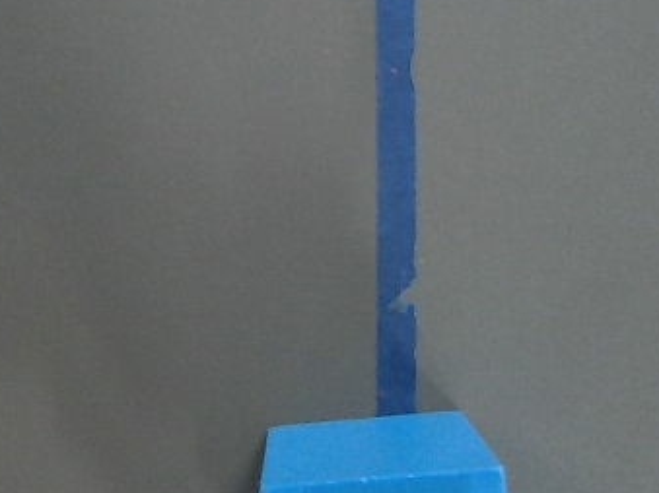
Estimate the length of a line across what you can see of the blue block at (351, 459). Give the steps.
True span ≈ 4.9 cm
Edge pixels: (265, 459), (496, 459)
Apparent span = 496 − 265 = 231 px
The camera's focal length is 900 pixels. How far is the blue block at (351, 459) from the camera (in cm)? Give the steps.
Depth = focal length × true span ÷ apparent span = 900 × 4.9 ÷ 231 = 19.1 cm
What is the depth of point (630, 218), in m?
0.227
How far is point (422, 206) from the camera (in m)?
0.226
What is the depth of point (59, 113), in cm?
22.5
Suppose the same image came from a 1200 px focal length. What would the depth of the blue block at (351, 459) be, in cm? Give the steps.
Depth = focal length × true span ÷ apparent span = 1200 × 4.9 ÷ 231 = 25.5 cm
